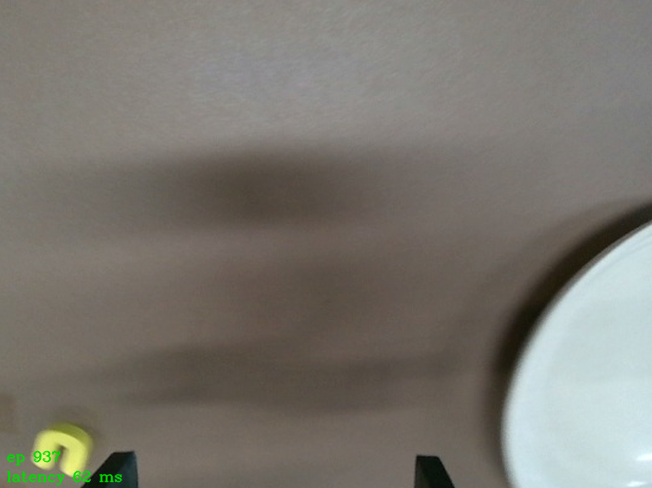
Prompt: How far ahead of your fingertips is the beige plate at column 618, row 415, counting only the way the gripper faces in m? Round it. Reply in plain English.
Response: Something like 0.07m.

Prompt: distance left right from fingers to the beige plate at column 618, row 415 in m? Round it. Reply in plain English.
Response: I'd say 0.17m to the right.

